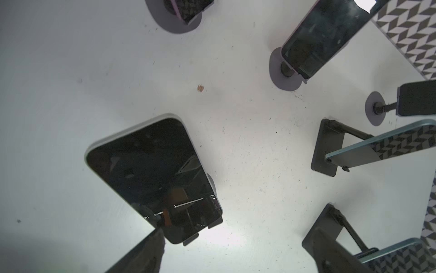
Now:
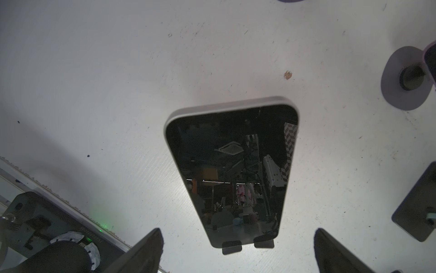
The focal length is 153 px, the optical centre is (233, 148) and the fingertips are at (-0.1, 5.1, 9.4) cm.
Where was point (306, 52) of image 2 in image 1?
[209, 68]
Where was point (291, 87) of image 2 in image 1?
[206, 96]
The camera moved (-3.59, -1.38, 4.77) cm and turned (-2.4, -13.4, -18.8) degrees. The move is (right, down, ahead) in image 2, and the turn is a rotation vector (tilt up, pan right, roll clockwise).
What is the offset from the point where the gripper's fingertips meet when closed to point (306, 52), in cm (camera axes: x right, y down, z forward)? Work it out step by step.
Same point in image 1: (209, 68)
Lens distortion: small
Corrected for the turn = (209, 68) rotated by (2.4, 13.4, 18.8) degrees = (273, 61)
Parallax in x = 273 - 306 = -33 px
Pixels from centre = 273 - 233 = 40 px
Depth = (focal length * move right - pixels from centre * move ahead) / parallax = (153 * (-3.59) - 40 * 4.77) / (-33) = (-549.27 - 190.8) / (-33) = -740.07 / (-33) = 22.4 cm
Right of the camera: about 10.7 cm
Down from the camera: about -13.2 cm
From the fingertips = (right, down, depth) - fingertips = (10.7, -13.2, 22.4) - (-0.1, 5.1, 9.4) = (10.8, -18.3, 13.0) cm
If I closed now, would that point be between the fingertips? no
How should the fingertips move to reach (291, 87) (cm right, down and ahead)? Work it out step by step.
Same point in image 1: (206, 96)
Lens distortion: small
Corrected for the turn = (206, 96) rotated by (2.4, 13.4, 18.8) degrees = (261, 89)
Parallax in x = 261 - 291 = -30 px
Pixels from centre = 261 - 233 = 28 px
Depth = (focal length * move right - pixels from centre * move ahead) / parallax = (153 * (-3.59) - 28 * 4.77) / (-30) = (-549.27 - 133.56) / (-30) = -682.83 / (-30) = 22.8 cm
Right of the camera: about 8.7 cm
Down from the camera: about -8.5 cm
From the fingertips = (right, down, depth) - fingertips = (8.7, -8.5, 22.8) - (-0.1, 5.1, 9.4) = (8.8, -13.6, 13.4) cm
If I closed now, would that point be between the fingertips? no
